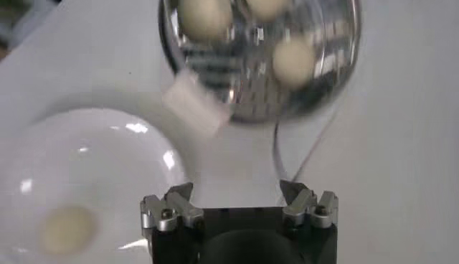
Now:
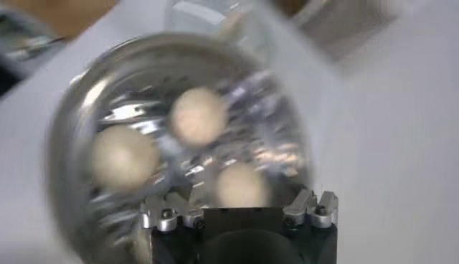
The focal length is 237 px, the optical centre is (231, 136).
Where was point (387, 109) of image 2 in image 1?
[446, 31]
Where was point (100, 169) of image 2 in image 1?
[190, 16]
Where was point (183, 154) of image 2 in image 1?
[249, 23]
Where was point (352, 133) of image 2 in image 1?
[399, 51]
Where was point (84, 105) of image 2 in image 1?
out of view
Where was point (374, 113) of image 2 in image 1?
[428, 34]
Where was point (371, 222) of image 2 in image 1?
[396, 136]
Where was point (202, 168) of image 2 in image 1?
[263, 38]
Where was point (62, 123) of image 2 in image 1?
out of view
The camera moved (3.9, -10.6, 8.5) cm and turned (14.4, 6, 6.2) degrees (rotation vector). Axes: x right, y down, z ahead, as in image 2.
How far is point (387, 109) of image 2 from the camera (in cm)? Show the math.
Match in image 1: (446, 31)
Lens distortion: small
Without the rotation = (446, 31) rotated by (-14.4, -6, -6.2) degrees = (383, 84)
Shift in y = 84 - 109 = -25 px
Pixels from centre = 84 - 136 = -52 px
Depth = (focal length · move down - pixels from centre · move ahead) / shift = (237 · (-10.6) - (-52) · 8.5) / (-25) = (-2512.2 - (-442)) / (-25) = -2070.2 / (-25) = 82.8 cm
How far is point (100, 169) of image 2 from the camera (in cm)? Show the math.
Match in image 1: (190, 16)
Lens distortion: small
Without the rotation = (190, 16) rotated by (-14.4, -6, -6.2) degrees = (160, 88)
Shift in y = 88 - 169 = -81 px
Pixels from centre = 88 - 136 = -48 px
Depth = (focal length · move down - pixels from centre · move ahead) / shift = (237 · (-10.6) - (-48) · 8.5) / (-81) = (-2512.2 - (-408)) / (-81) = -2104.2 / (-81) = 26.0 cm
